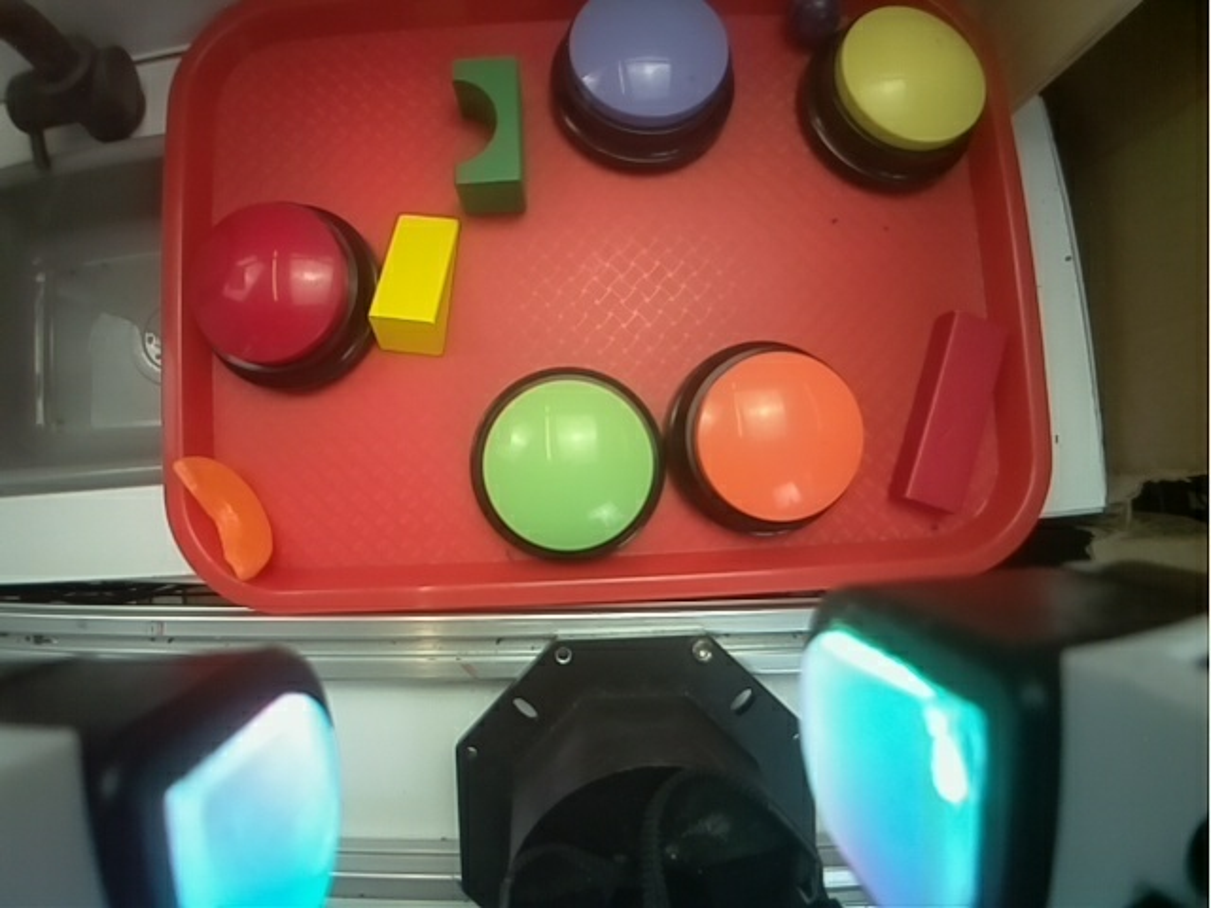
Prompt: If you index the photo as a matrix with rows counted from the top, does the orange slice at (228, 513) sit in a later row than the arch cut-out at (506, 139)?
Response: yes

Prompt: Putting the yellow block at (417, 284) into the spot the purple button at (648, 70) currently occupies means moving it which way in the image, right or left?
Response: right

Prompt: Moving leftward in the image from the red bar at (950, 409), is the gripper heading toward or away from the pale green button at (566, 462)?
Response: toward

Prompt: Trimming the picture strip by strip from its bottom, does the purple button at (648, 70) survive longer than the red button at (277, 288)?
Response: yes

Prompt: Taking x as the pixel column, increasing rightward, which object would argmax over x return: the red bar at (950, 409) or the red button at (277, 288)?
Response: the red bar

